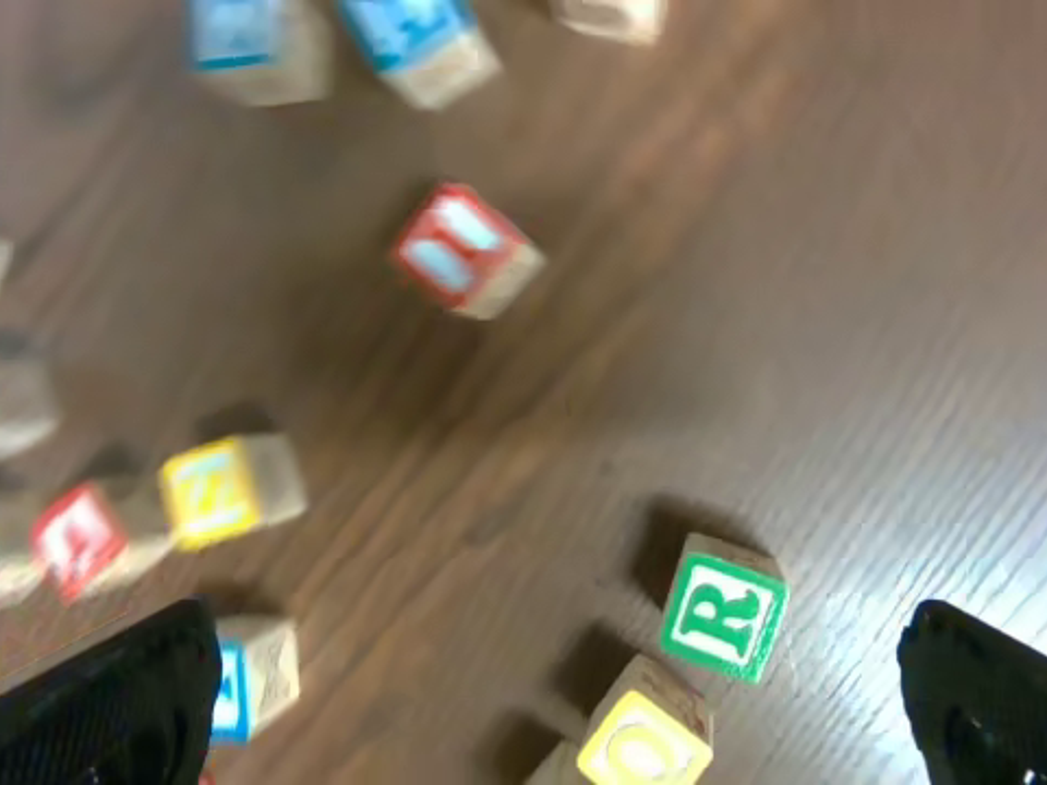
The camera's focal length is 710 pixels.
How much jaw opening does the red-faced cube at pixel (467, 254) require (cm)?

Roughly 4.0 cm.

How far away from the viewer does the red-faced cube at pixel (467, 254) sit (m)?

Roughly 0.216 m.

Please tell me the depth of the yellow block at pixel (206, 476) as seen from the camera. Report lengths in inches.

Roughly 9.1 in.

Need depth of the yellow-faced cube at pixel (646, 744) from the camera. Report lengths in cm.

Roughly 20.3 cm.

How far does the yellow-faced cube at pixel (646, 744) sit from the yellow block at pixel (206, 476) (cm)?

Roughly 16.2 cm.

